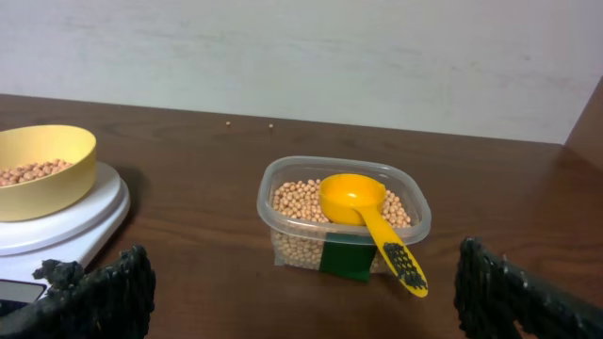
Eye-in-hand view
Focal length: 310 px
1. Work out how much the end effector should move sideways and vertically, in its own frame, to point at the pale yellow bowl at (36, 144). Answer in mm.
left by 283 mm, down by 41 mm
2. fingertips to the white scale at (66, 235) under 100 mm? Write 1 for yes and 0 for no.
0
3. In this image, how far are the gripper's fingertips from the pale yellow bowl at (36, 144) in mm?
around 368 mm
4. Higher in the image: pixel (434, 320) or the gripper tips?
the gripper tips
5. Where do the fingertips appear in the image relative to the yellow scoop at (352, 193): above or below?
below
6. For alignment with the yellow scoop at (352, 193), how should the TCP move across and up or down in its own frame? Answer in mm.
right by 54 mm, down by 82 mm
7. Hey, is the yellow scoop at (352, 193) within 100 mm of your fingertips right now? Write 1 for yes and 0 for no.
0
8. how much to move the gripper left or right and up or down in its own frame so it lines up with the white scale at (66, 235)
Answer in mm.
left by 211 mm, down by 98 mm
